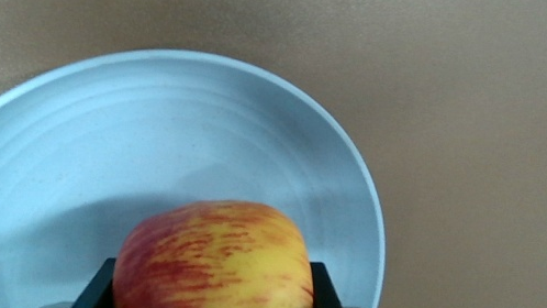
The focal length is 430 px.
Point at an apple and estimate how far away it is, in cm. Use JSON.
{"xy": [214, 296], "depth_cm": 10.7}
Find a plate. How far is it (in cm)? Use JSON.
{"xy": [108, 142], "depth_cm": 16.6}
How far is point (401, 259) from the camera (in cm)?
23.8
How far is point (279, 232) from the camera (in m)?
0.124
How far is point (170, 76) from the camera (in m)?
0.161
